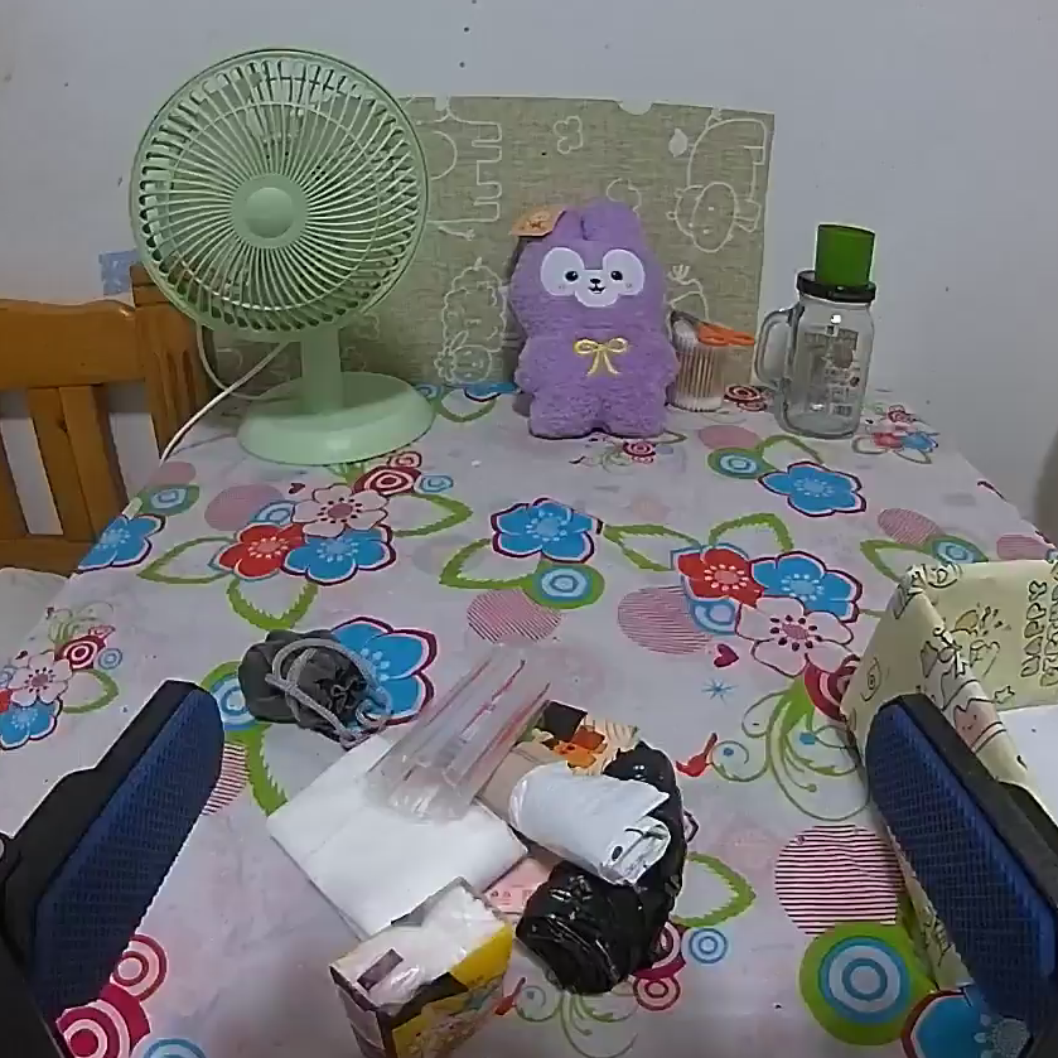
What's the distance to the white cloth located at (375, 863) from the camera position, in cm? Just the number.
Answer:
25.0
Width of the purple plush toy located at (598, 362) please. (in cm) Just the number.
Answer:
12.7
Say which is more distant from the camera: the purple plush toy located at (598, 362) or the green fan located at (276, 174).
Answer:
purple plush toy
How far apart are the purple plush toy located at (598, 362) and the white cloth located at (375, 863) in real space, point to point, in cm? Just the number.
Answer:
46.3
